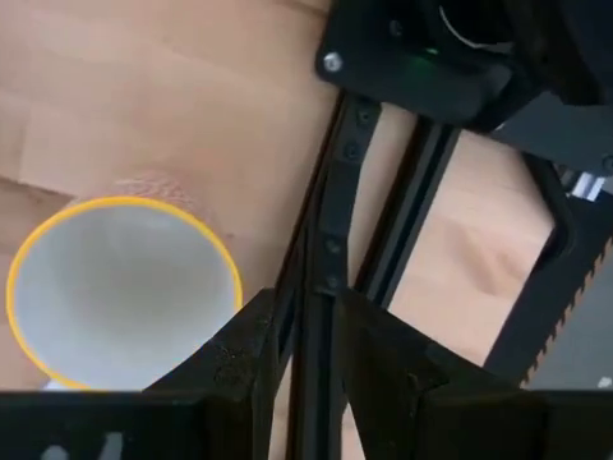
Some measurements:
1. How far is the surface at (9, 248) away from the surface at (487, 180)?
31.6 cm
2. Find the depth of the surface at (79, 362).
15.2 cm
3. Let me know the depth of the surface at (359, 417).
8.9 cm
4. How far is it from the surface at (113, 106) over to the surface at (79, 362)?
14.3 cm
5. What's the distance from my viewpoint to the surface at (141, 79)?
22.4 cm
